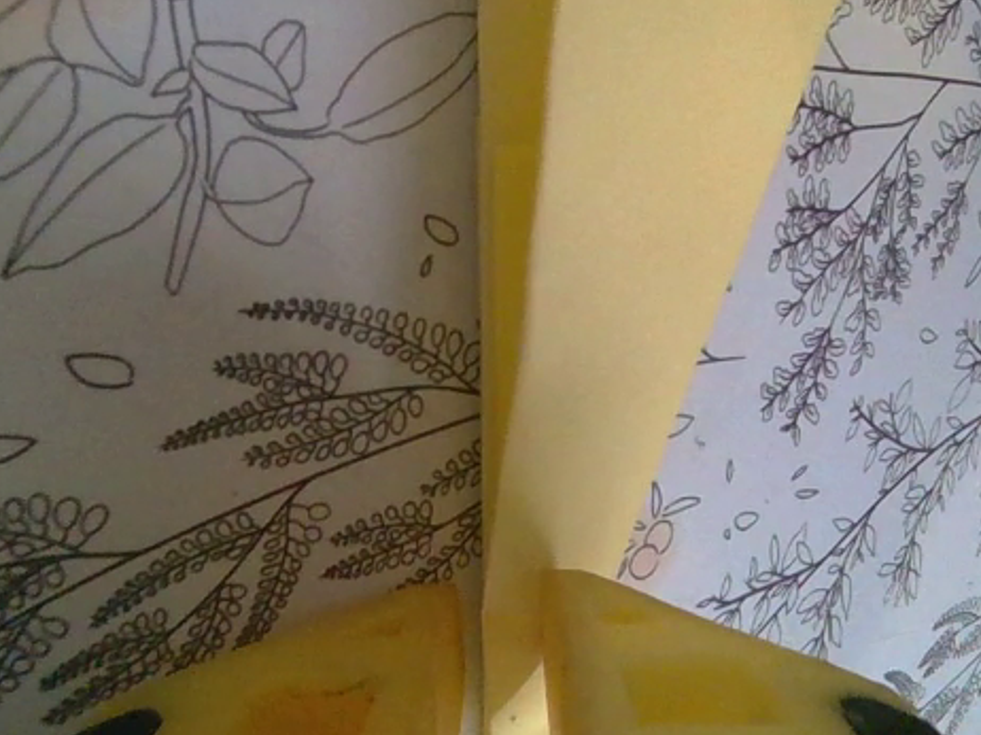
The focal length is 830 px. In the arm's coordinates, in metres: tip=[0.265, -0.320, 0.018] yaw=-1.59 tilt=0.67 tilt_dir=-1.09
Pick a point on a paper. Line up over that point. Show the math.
Paper: at (614, 183)
Where the gripper would land: (494, 610)
Error right in the picture ~ 0.012 m
Error up in the picture ~ 0.048 m
Picture right, in the arm's axes = (cos(yaw), sin(yaw)) = (cos(-1.59), sin(-1.59)) = (-0.019, -1.000)
Picture up, in the arm's axes = (-sin(yaw), cos(yaw)) = (1.000, -0.019)
Move = error right * picture right + error up * picture up = 0.012 * (-0.019, -1.000) + 0.048 * (1.000, -0.019) = (0.048, -0.013) m
Target = tip + move = (0.265, -0.320) + (0.048, -0.013) = (0.313, -0.333) m
Length of the move = sqrt(0.048**2 + (-0.013)**2) = 0.050 m
Lined up before moving (within 0.02 m)? 0.050 >= 0.02, so no
